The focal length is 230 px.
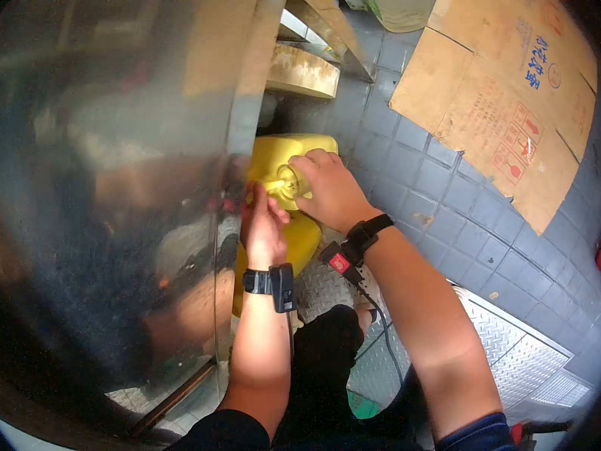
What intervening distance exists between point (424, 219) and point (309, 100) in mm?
489

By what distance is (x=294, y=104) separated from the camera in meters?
0.642

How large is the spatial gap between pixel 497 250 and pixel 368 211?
21.36 inches

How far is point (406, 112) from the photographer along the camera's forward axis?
518 millimetres

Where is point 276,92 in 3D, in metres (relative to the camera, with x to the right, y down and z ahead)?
(-0.072, -0.427, 0.653)

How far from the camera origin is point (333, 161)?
0.356 metres

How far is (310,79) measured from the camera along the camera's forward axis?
376mm

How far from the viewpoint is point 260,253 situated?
0.341 metres

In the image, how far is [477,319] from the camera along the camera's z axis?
23.08 inches

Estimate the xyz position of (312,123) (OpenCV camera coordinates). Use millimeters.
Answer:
(40, -304, 645)

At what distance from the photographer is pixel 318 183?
330mm

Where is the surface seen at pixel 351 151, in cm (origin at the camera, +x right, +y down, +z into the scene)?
(14.7, -21.1, 62.7)

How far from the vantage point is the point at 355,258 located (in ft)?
1.038

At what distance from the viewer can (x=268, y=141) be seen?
451mm
